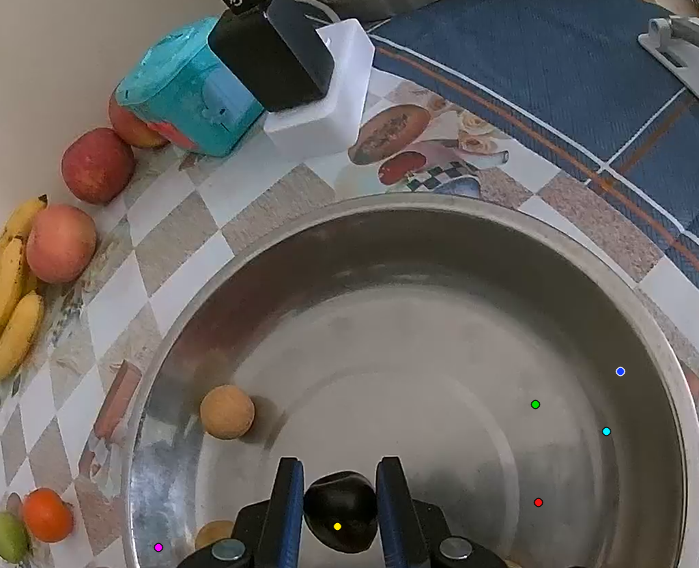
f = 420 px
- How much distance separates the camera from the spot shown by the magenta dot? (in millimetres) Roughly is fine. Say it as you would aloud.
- one hundred fifty-three millimetres
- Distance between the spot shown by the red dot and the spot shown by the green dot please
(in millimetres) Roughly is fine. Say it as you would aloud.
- thirty-six millimetres
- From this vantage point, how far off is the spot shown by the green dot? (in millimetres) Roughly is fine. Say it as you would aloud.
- one hundred thirty-seven millimetres
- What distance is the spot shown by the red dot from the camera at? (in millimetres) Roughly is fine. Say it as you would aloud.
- one hundred twenty-two millimetres
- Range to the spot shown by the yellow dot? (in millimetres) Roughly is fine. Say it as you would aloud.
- one hundred six millimetres
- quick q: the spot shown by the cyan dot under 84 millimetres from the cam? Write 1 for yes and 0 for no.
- 0
